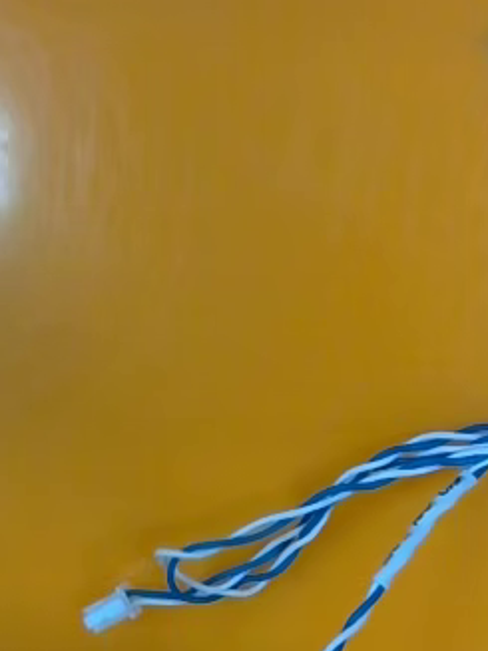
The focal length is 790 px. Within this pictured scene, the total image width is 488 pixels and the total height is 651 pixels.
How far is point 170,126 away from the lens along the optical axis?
0.132 metres

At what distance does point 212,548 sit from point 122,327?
41 millimetres

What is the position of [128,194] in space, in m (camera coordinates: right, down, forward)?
(-0.019, -0.021, 0.134)

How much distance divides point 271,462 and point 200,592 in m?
0.027

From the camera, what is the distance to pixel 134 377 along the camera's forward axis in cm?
13.5

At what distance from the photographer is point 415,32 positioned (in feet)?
0.415

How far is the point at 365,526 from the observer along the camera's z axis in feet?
0.426

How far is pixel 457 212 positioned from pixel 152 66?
2.11 inches

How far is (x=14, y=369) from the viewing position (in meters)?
0.138

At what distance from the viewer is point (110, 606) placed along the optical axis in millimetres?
136

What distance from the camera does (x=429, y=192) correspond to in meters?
0.127

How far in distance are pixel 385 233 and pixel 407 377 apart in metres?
0.023

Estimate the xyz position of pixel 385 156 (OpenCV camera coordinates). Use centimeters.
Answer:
(2.2, -2.6, 12.8)

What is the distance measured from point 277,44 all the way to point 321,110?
0.48 inches

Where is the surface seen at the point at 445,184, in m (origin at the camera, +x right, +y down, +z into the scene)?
(0.032, -0.022, 0.126)

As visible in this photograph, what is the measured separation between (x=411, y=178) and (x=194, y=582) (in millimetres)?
77

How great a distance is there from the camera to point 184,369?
0.134 metres

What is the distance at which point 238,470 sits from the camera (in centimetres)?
13.3
